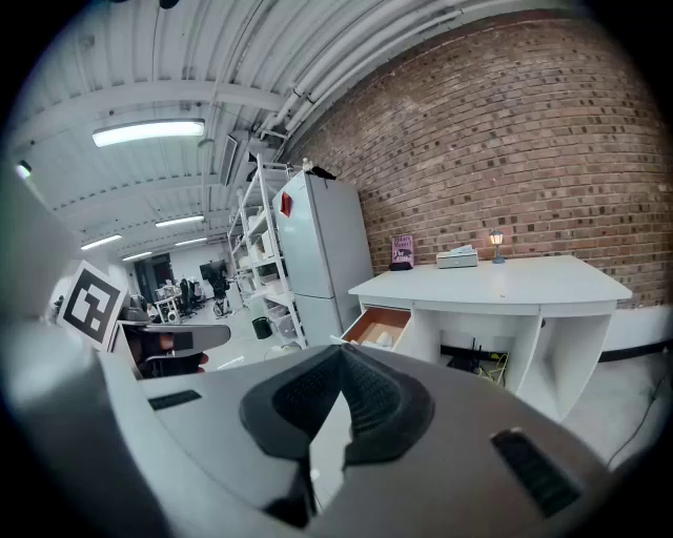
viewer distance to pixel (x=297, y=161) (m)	1.89
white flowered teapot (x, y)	Not in view.
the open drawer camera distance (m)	0.87
